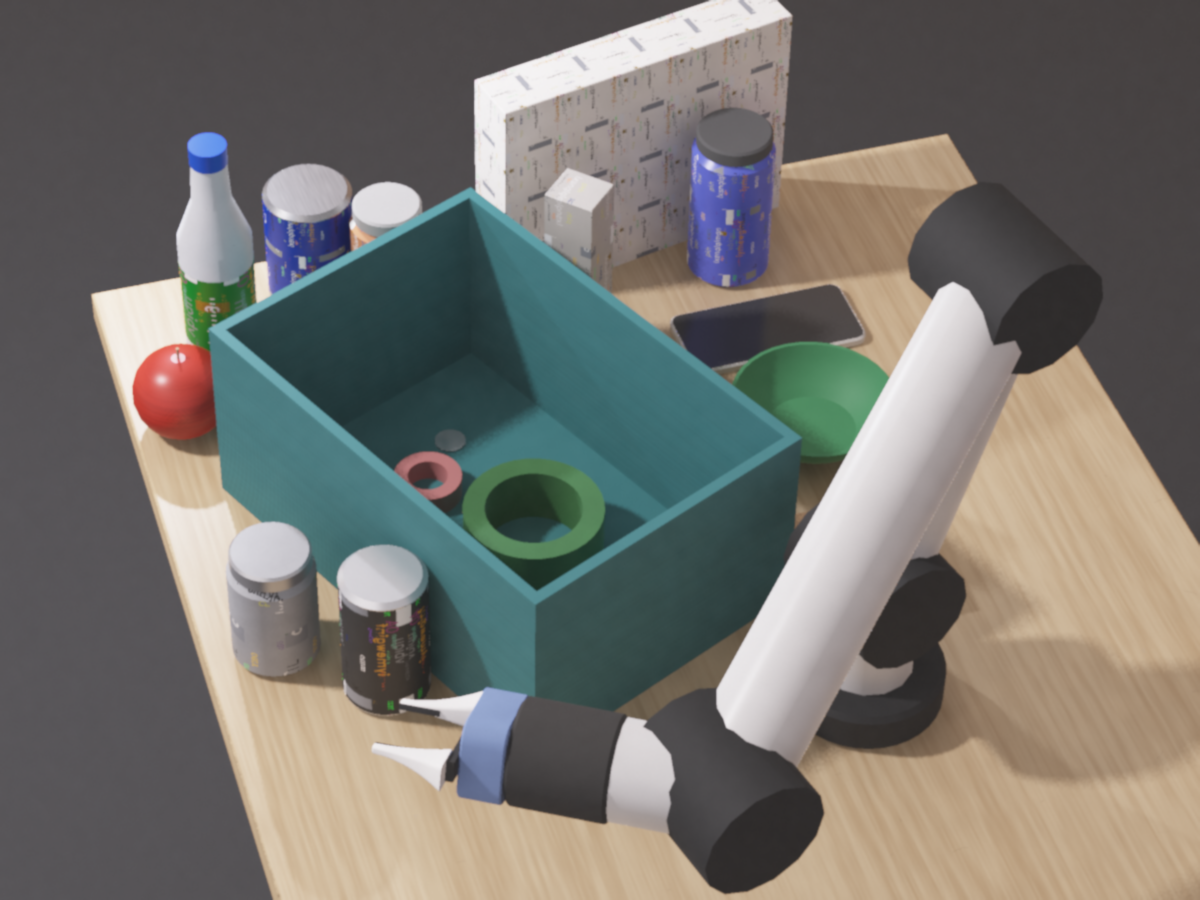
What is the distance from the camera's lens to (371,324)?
268.2cm

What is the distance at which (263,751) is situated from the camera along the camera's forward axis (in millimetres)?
2483

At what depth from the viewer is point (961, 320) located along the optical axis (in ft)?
7.432

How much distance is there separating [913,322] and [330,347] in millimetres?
509

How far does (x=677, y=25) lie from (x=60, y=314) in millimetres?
1171

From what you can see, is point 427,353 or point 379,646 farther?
point 427,353

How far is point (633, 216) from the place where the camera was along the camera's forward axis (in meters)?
2.853

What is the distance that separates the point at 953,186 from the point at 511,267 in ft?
1.595

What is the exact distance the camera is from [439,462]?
267.4 centimetres

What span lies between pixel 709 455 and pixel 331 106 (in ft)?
5.044

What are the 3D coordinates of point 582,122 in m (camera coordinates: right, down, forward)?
(-0.014, -0.267, 2.750)

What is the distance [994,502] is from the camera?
2684 mm

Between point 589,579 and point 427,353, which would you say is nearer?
point 589,579

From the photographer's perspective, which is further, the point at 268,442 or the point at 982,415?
the point at 268,442

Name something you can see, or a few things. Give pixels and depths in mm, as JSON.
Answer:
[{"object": "can", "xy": [384, 628], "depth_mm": 2438}, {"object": "bottle", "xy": [213, 245], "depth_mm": 2662}]

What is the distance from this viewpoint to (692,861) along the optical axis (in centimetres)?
218.1

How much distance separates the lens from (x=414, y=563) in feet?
8.052

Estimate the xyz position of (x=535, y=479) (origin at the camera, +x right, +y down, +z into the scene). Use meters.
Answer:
(-0.050, 0.023, 2.630)
